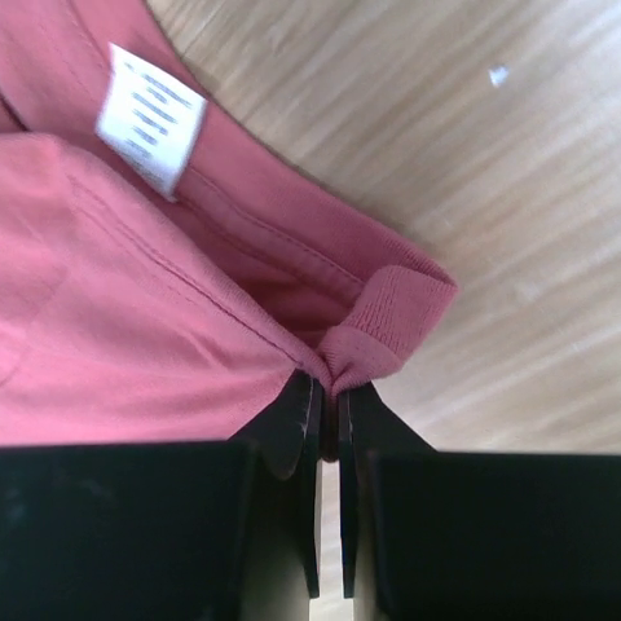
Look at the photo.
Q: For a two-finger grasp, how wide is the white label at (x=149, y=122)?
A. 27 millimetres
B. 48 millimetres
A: A
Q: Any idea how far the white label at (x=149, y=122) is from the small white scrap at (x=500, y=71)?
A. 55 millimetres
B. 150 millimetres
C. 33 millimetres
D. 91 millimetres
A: D
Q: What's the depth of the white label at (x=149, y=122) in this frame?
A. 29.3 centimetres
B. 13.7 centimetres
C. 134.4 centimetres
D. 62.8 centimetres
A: B
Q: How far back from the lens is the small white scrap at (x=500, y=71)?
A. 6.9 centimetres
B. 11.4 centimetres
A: B
